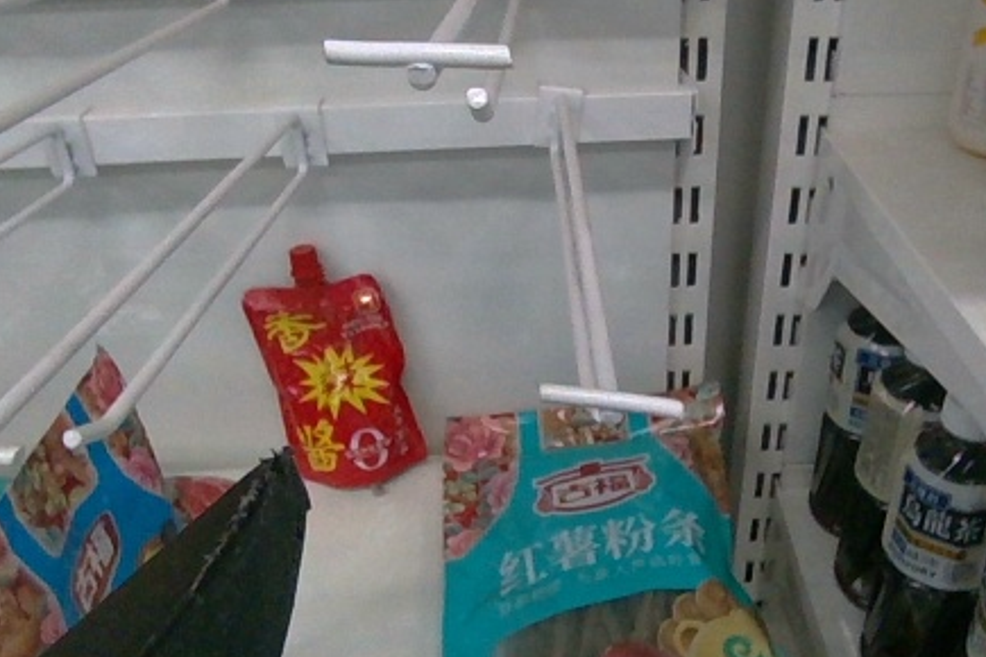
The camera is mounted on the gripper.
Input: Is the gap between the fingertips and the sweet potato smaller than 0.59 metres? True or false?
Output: True.
